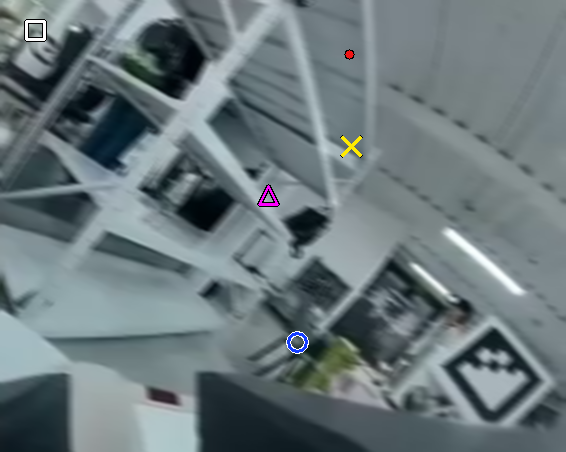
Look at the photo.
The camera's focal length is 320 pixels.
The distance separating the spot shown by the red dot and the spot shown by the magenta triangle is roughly 1.47 metres.
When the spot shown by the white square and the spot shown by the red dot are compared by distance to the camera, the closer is the spot shown by the red dot.
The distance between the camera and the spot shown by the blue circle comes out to 2.63 metres.
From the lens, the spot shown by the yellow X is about 2.57 metres away.
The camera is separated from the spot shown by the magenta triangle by 2.85 metres.
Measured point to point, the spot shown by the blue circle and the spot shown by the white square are 6.03 metres apart.
